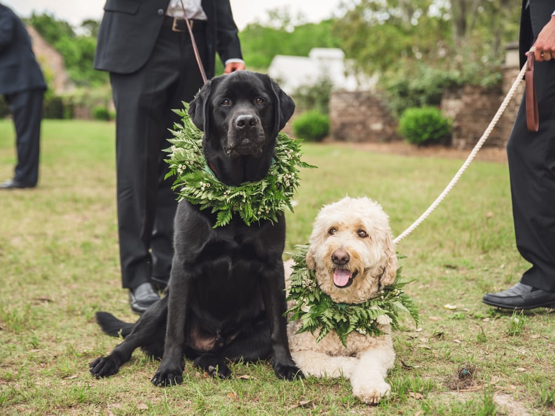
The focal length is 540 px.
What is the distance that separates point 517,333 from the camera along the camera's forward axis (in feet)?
11.1

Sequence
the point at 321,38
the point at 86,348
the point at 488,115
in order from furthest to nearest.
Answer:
the point at 321,38, the point at 488,115, the point at 86,348

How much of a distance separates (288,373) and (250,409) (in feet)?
1.26

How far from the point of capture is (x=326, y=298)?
3040 mm

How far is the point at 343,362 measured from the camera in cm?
295

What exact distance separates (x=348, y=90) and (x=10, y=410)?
54.8 ft

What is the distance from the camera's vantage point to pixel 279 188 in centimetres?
308

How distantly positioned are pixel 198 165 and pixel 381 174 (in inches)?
305

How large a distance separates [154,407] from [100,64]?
8.75 ft

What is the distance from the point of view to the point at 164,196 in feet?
15.3

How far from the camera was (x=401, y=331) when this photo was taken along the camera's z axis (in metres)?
3.66

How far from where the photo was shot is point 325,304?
3013 millimetres

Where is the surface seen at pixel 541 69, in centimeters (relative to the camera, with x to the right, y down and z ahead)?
(169, -89, 341)

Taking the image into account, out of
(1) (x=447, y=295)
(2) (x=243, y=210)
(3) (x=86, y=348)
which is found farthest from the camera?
(1) (x=447, y=295)

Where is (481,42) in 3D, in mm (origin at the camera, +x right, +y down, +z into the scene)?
(6451, -5220, 16863)

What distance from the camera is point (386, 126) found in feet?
56.0

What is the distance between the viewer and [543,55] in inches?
129

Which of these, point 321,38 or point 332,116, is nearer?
point 332,116

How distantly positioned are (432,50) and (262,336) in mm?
17223

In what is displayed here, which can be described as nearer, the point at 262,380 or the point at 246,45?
the point at 262,380

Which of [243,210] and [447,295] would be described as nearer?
[243,210]

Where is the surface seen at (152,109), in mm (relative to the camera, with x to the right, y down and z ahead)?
(-961, -756, 4152)

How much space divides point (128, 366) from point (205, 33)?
2579 millimetres
